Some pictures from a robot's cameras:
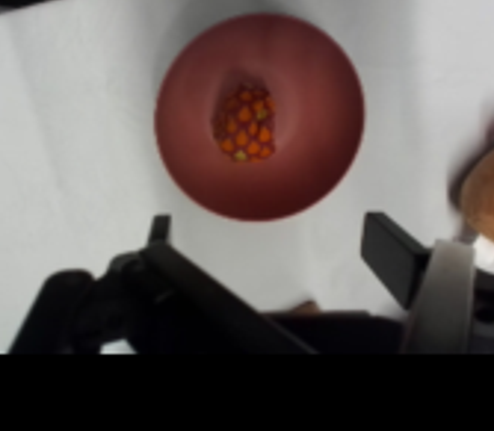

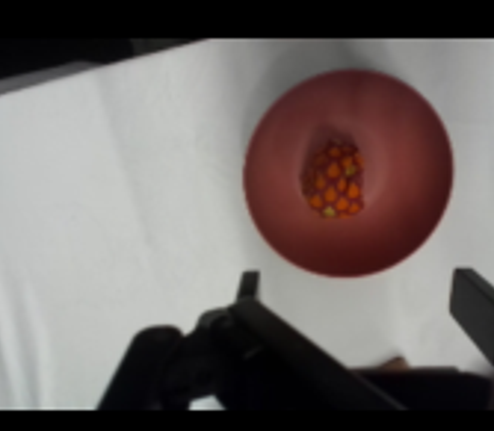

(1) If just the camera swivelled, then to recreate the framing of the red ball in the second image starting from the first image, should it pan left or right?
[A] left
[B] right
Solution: A
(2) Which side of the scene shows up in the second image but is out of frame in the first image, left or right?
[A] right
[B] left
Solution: B
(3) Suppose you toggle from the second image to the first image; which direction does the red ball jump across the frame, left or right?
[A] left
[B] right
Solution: A
